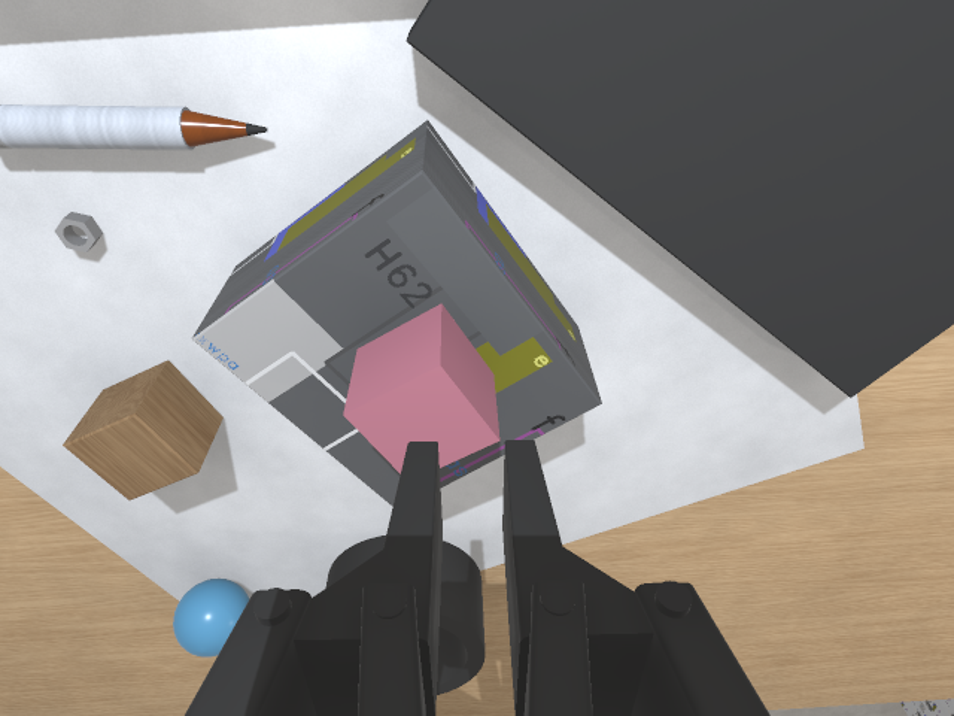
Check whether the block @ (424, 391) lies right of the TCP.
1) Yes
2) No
2
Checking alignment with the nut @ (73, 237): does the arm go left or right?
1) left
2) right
1
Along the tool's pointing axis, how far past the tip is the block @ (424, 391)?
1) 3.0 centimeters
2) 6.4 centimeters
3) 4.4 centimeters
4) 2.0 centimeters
2
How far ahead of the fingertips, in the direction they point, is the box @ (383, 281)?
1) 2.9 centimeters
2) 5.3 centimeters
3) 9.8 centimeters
3
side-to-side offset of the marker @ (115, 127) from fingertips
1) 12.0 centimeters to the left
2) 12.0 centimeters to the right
1
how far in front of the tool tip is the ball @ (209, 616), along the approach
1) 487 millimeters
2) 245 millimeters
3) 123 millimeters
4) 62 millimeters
3
